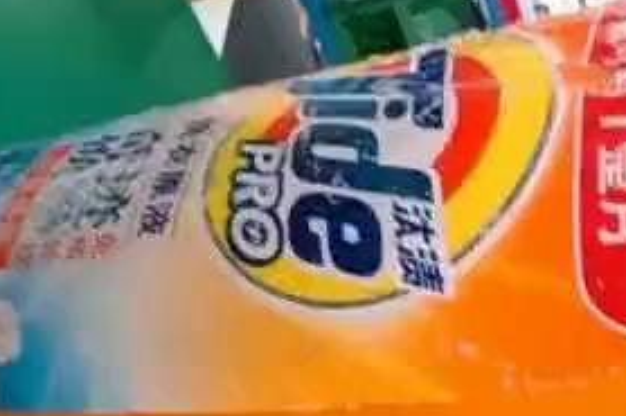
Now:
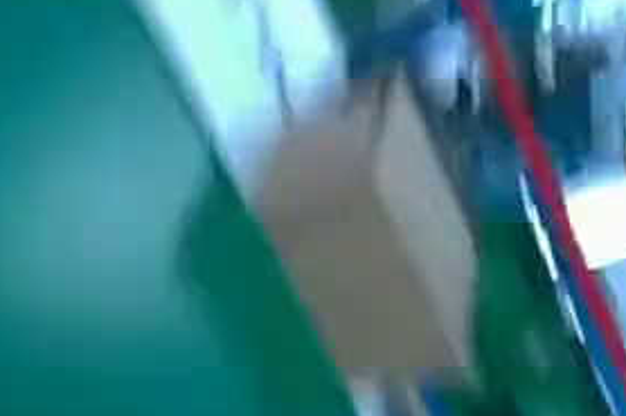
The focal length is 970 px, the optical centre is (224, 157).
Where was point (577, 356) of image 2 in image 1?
out of view
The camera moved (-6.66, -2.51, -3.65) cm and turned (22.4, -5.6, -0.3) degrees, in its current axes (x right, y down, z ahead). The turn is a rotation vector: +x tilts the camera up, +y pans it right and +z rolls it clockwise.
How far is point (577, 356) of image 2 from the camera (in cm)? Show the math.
In image 1: out of view, so can't triangulate
Estimated depth ≈ 284.8 cm
